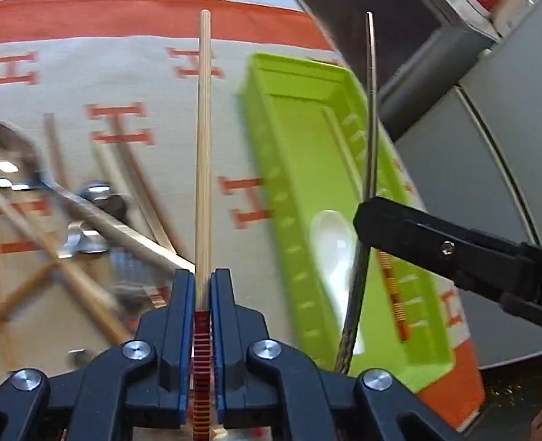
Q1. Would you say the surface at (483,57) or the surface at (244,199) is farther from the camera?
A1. surface at (483,57)

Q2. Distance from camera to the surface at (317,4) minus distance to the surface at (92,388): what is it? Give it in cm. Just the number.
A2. 78.0

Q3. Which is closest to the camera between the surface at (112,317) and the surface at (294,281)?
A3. surface at (112,317)

